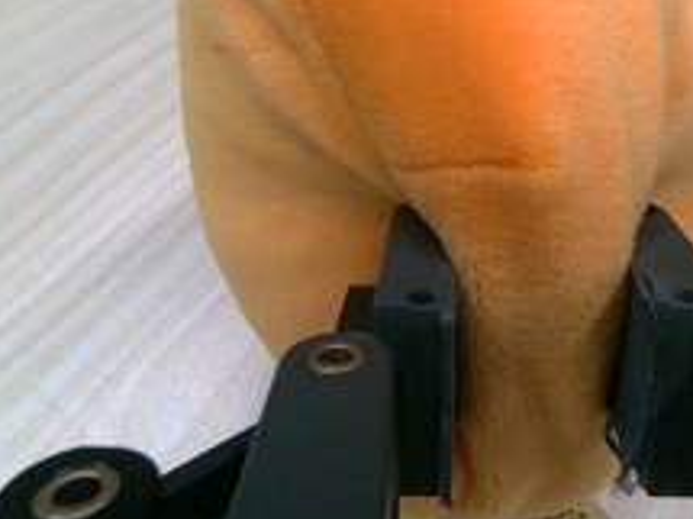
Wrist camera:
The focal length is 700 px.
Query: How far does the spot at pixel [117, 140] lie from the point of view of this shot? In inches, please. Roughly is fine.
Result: I'd estimate 9 inches.
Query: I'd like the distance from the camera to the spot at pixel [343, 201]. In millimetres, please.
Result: Roughly 100 millimetres from the viewpoint.
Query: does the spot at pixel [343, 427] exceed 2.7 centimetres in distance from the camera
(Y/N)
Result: Y.
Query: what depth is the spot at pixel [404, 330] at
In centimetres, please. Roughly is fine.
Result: Looks like 8 centimetres.
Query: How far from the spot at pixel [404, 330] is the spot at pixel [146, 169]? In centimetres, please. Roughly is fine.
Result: Approximately 16 centimetres.
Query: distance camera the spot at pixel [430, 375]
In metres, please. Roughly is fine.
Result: Its depth is about 0.08 metres.
